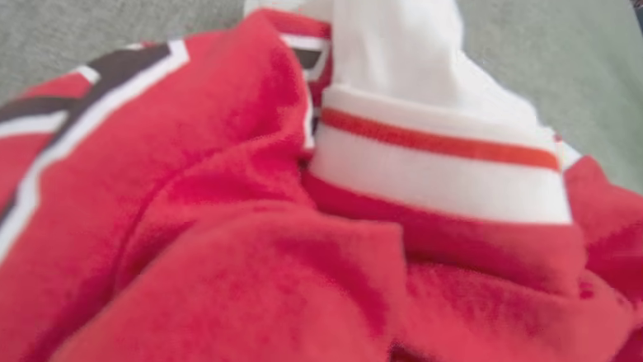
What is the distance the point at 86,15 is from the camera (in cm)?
11.1

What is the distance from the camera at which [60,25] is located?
0.107 meters

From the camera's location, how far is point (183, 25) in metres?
0.120

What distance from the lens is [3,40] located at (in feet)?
0.331
